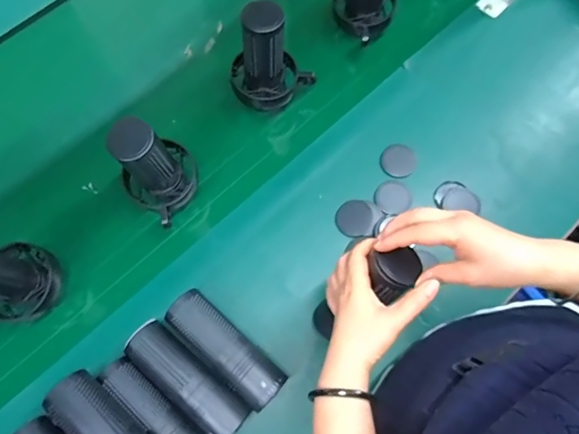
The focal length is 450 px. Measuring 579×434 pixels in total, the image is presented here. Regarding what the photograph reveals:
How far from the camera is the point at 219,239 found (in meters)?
0.612

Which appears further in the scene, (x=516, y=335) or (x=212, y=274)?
(x=212, y=274)

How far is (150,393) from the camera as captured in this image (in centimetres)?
52.3

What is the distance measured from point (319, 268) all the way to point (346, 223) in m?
0.074

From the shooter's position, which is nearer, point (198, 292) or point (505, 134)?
point (198, 292)

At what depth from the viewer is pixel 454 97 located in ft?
2.257

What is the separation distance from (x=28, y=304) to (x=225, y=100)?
40.2 centimetres

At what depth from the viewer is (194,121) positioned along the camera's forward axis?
69.7 centimetres

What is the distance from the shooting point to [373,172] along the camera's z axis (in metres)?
0.644

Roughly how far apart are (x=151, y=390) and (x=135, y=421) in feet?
0.122

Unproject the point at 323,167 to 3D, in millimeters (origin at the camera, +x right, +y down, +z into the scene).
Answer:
(49, -71, 640)

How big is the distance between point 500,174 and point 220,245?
409 millimetres

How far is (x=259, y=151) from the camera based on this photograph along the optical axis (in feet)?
2.458

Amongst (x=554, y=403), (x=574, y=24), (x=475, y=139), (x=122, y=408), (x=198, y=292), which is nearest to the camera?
(x=554, y=403)

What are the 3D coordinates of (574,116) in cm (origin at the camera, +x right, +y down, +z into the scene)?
(43.1, -15.3, 67.4)

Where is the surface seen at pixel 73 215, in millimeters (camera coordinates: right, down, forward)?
(-429, -4, 885)

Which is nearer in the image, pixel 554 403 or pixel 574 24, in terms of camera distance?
pixel 554 403

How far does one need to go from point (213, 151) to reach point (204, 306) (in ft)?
0.871

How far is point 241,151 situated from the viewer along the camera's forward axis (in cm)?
72.2

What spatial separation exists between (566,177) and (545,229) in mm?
88

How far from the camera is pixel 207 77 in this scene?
697 mm

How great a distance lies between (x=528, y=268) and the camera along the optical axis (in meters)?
0.388

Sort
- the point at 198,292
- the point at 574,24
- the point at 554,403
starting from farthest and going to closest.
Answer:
the point at 574,24 → the point at 198,292 → the point at 554,403
